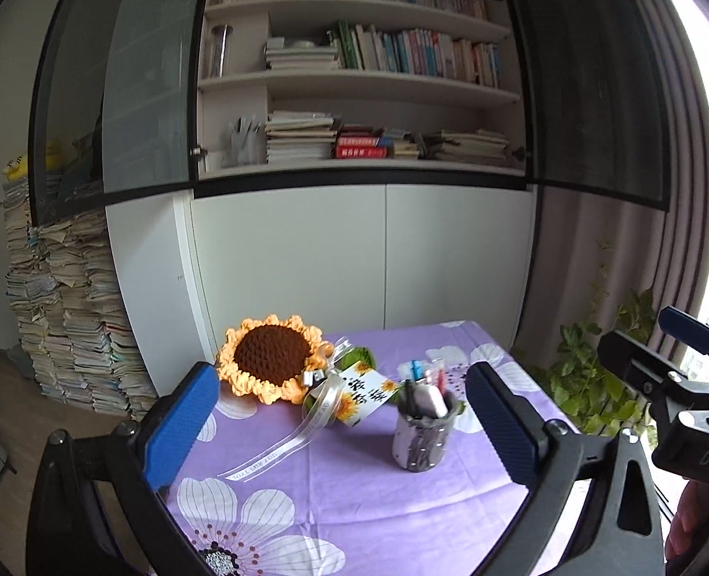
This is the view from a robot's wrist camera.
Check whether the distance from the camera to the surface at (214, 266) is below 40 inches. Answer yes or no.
yes
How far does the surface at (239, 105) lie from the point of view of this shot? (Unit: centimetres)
66.6 centimetres
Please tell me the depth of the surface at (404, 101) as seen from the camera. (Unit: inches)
36.6 inches
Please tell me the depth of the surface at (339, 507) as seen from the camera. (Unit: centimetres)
27.0 centimetres
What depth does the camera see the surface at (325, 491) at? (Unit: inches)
11.5 inches
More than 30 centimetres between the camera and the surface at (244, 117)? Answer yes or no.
yes
